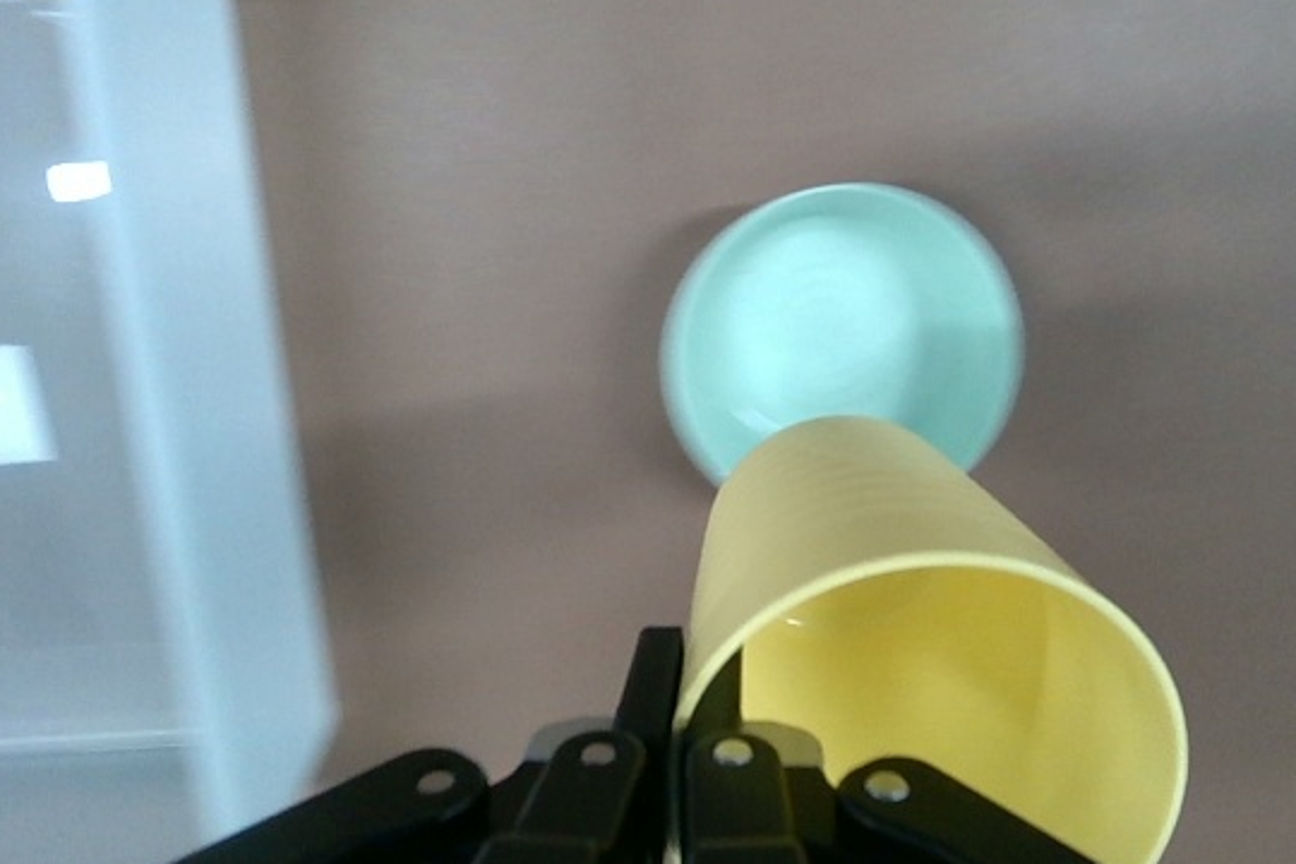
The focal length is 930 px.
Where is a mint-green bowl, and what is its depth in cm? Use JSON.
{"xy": [848, 296], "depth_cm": 35.9}
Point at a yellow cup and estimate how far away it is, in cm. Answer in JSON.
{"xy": [901, 620], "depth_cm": 20.9}
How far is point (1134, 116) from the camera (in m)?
0.35
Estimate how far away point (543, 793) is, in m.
0.11
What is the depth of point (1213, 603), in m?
0.40
